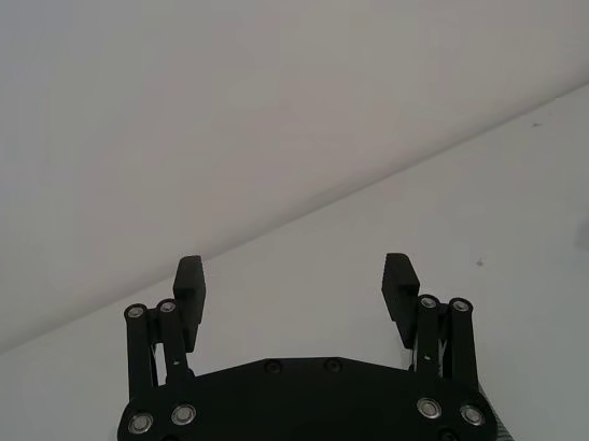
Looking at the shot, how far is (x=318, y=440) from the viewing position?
0.305ft

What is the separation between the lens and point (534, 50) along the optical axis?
50.3 cm

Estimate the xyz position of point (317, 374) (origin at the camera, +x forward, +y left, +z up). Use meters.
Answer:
(0.110, -0.006, -0.040)

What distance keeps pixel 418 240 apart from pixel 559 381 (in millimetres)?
153

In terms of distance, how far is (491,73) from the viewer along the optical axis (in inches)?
19.48

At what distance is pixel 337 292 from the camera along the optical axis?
1.057 ft

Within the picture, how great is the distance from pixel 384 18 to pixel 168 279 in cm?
33.2

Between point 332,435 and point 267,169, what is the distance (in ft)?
1.161

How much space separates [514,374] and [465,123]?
354 mm

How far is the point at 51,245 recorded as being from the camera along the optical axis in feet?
1.194

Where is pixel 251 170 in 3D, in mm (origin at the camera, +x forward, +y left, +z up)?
(423, 43, 50)

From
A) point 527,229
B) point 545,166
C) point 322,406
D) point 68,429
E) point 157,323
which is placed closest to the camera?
point 322,406

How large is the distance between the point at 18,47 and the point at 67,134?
2.73 inches

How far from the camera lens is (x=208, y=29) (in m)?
0.341

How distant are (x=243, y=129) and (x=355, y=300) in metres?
0.193

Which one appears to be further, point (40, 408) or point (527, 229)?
point (527, 229)

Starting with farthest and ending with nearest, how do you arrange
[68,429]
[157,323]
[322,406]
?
[68,429] → [157,323] → [322,406]

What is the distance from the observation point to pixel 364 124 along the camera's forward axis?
457 millimetres

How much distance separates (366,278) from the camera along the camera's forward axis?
33.2cm

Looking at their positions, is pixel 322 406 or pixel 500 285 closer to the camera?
pixel 322 406

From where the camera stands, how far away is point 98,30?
30.8cm

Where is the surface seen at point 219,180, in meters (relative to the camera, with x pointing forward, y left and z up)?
(0.412, 0.074, 0.040)

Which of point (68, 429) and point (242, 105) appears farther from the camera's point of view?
point (242, 105)
